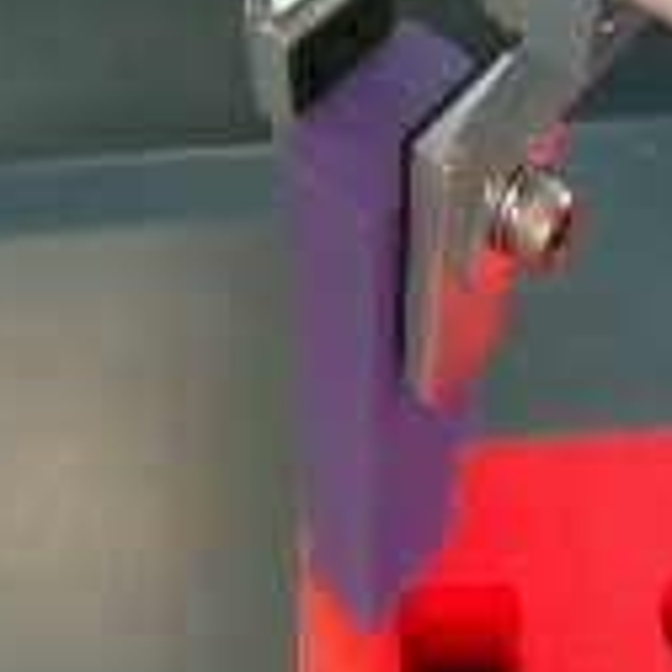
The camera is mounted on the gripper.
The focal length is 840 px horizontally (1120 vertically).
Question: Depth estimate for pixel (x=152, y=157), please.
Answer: That's 40.8 centimeters.

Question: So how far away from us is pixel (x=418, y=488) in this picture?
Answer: The depth is 18.0 centimeters.

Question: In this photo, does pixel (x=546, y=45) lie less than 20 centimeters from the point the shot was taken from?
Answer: Yes.

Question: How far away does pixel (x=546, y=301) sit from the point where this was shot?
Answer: Close to 34.8 centimeters.

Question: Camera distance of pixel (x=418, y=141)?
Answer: About 12.6 centimeters from the camera.

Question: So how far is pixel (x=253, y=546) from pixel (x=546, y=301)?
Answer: 14.3 centimeters or so.

